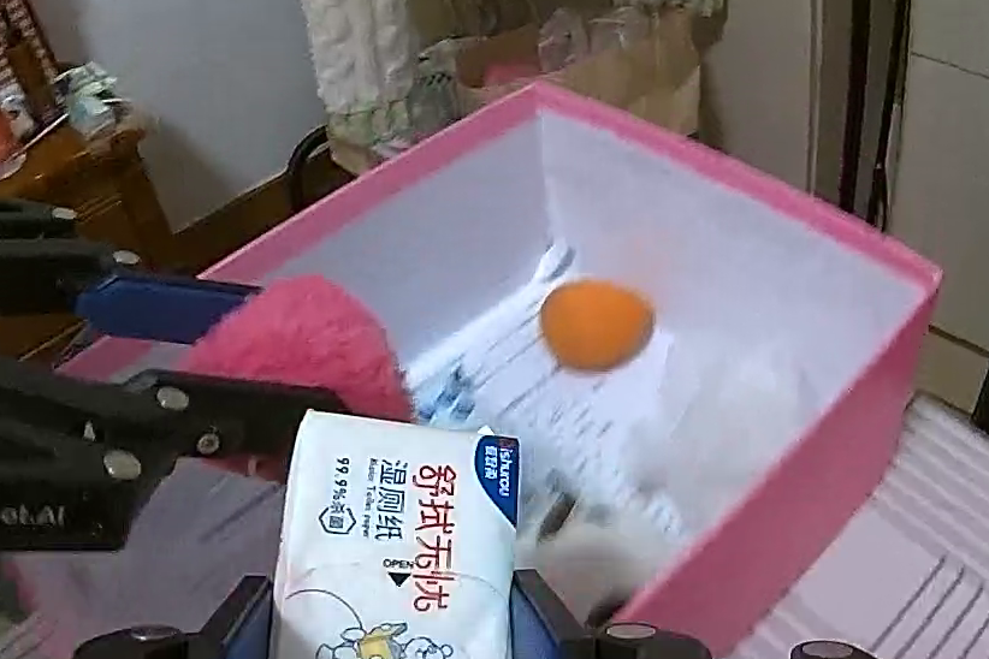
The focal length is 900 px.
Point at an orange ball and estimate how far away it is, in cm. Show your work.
Position in the image: (597, 326)
Opposite edges: (539, 326), (653, 326)
Span in the image = 653 - 539 = 114 px
Real span ≈ 5.1 cm
Depth = focal length · real span / span in the image = 900 · 5.1 / 114 = 40.3 cm
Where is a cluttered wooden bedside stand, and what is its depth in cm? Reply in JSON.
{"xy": [41, 164], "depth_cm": 99.0}
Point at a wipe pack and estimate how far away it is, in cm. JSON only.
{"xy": [390, 621], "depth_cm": 14.4}
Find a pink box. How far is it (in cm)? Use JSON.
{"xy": [763, 548], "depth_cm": 24.8}
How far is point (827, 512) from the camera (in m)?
0.282
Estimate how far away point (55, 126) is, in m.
1.037
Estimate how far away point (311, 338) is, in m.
0.217
